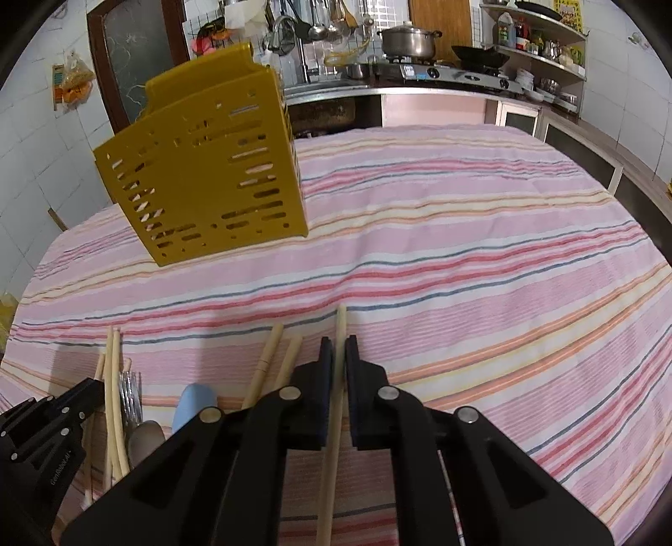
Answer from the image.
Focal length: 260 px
The distance from the camera to point 181,328 is 15.2 cm.
Point 413,354 sits 12.7 cm from the camera.
Point 214,414 is at a depth of 6.1 cm.
The camera is separated from point 379,493 by 8.3 cm.
Looking at point 485,95 and point 300,258, the one further back is point 485,95.
Point 198,297 and point 300,258 are 8.1 cm apart.
In this image, the depth of point 198,297 is roughly 16.9 cm.
Measured point to point, point 181,328 and point 485,95 are 126.1 cm apart.
